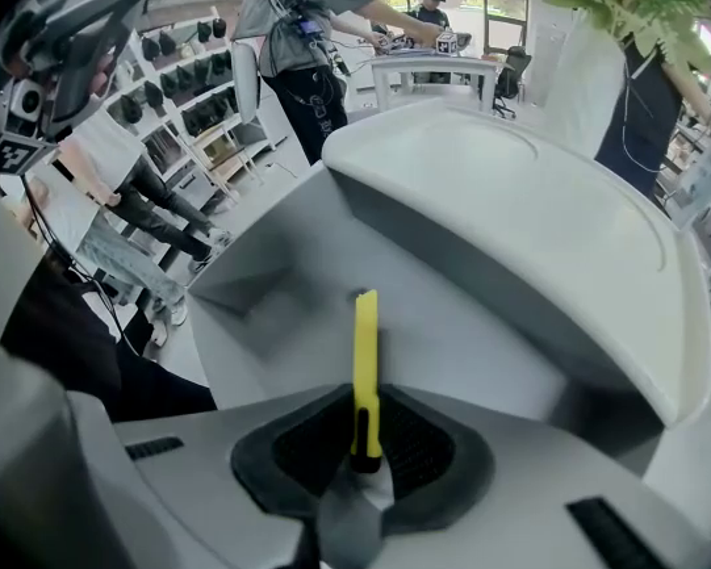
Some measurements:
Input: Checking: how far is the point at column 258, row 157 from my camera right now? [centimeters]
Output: 224.4
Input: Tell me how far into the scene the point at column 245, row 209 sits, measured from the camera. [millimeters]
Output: 1587
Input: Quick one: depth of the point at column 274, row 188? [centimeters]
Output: 168.2
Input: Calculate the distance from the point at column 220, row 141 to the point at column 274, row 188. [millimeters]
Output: 1024
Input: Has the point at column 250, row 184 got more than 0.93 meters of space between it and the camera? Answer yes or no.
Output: Yes
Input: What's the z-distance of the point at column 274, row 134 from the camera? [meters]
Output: 2.233
